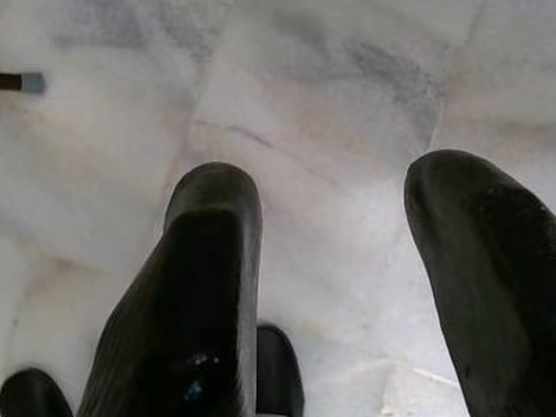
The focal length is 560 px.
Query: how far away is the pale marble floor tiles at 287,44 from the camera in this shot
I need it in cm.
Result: 68.2 cm
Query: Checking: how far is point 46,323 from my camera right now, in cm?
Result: 64.9 cm
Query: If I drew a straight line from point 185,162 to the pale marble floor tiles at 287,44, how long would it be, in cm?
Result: 19.4 cm
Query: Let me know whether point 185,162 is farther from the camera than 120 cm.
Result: No
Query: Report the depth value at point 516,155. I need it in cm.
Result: 66.7 cm
